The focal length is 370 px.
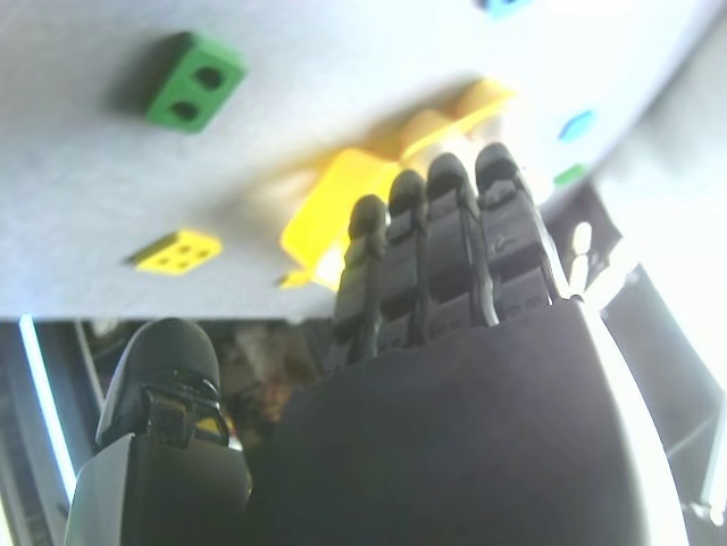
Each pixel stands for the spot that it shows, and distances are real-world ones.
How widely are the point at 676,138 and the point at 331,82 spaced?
547mm

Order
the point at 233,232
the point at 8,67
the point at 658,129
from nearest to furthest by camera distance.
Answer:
the point at 8,67, the point at 233,232, the point at 658,129

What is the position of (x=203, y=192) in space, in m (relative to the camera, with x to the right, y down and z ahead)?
(-0.110, -0.058, 0.222)

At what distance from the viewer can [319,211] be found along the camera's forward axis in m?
0.234

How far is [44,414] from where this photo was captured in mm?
372

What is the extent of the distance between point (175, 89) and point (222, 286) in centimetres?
24.4

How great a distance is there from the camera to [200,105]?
154 millimetres

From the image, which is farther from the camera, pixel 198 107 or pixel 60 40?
pixel 198 107

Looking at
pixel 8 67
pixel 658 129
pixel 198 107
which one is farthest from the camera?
pixel 658 129

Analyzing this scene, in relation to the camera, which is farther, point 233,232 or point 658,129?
point 658,129

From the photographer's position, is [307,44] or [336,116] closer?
[307,44]

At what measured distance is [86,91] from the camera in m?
0.135

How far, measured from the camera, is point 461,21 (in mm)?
192

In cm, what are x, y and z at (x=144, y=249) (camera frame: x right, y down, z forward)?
(-16.2, -2.7, 24.8)

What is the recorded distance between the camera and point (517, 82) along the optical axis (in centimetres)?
26.8

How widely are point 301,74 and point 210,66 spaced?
0.047 m

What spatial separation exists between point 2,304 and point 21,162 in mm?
136

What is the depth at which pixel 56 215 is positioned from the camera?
0.604 feet

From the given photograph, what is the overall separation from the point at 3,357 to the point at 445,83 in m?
0.485

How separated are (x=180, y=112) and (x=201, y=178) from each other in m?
0.056

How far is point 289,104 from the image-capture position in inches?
7.43

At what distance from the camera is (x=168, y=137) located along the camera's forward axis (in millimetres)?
172

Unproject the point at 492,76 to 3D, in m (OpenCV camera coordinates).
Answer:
(0.069, -0.141, 0.247)
